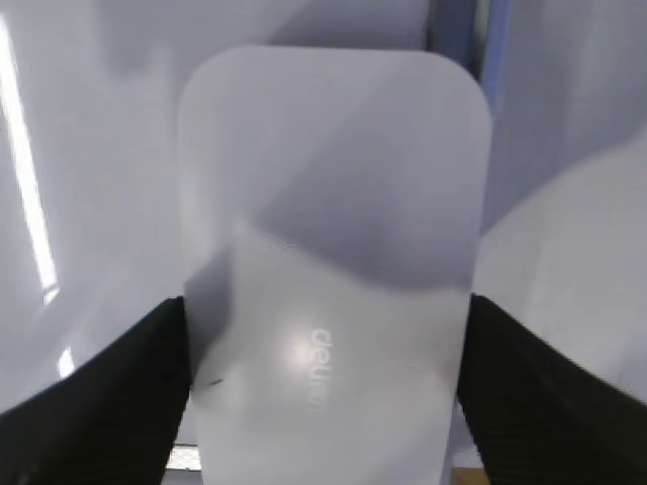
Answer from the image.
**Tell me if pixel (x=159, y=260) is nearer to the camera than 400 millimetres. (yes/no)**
yes

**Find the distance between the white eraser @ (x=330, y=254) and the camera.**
roughly 109 millimetres

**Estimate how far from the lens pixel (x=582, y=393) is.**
roughly 77 millimetres

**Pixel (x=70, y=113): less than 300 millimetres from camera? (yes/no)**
yes

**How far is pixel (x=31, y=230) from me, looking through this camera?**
roughly 155 millimetres

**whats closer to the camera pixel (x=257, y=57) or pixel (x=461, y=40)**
pixel (x=257, y=57)

